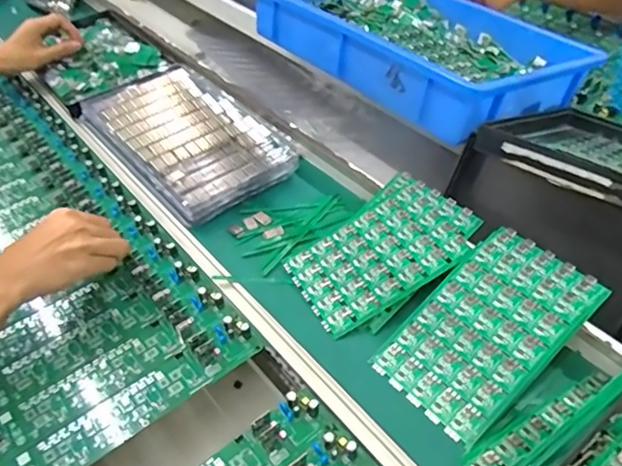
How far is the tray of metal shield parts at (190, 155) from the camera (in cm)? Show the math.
Endpoints: (81, 105), (297, 165)
Physical size ~ 29.8 cm
Size in the image = sqrt((297 - 81)**2 + (165 - 105)**2) = 224 px
Focal length ~ 550 px
Depth = focal length * physical size / size in the image = 550 * 29.8 / 224 = 73.2 cm
